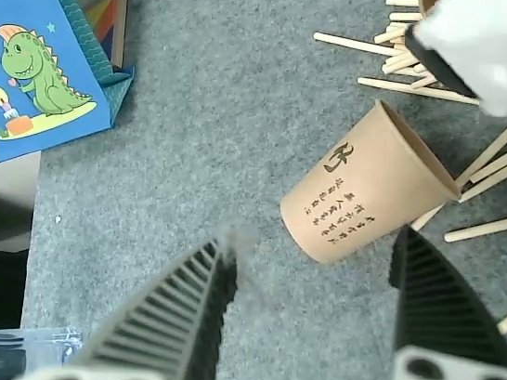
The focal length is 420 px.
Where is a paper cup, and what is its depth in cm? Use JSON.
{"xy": [381, 177], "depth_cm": 22.0}
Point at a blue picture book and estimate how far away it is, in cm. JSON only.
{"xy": [49, 89], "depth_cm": 43.4}
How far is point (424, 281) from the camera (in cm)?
10.1
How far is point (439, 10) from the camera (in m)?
0.117
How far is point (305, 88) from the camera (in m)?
0.342
